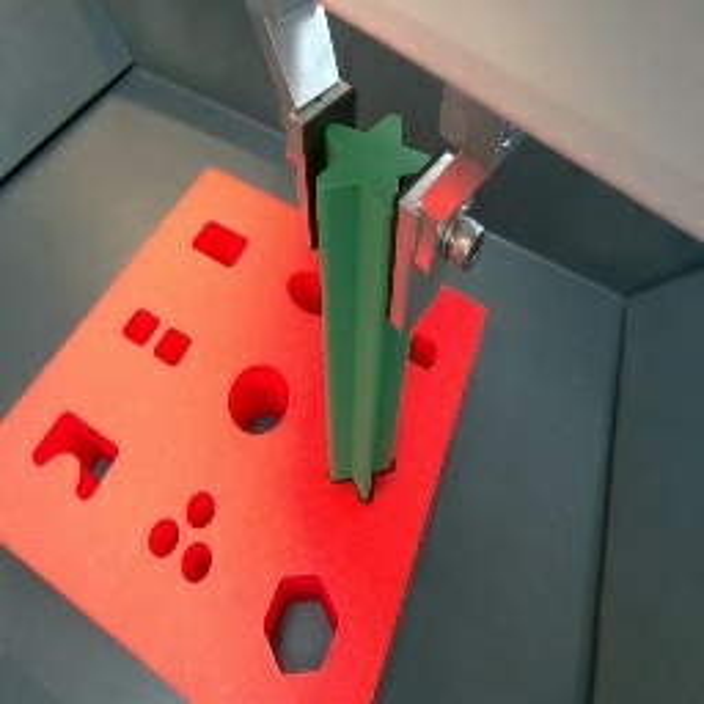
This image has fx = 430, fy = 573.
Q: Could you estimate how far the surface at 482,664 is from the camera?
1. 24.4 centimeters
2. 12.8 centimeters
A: 1.
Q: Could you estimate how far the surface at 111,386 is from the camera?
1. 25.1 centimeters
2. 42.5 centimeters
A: 1.
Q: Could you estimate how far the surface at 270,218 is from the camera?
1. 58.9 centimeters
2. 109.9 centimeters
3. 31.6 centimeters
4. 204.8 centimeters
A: 3.
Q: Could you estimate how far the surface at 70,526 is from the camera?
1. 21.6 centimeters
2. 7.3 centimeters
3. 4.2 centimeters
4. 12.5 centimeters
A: 1.
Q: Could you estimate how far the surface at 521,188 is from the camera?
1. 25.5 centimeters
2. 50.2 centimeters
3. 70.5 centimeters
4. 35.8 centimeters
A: 4.
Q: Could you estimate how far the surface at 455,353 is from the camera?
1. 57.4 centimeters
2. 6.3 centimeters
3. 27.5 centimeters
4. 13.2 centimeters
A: 3.
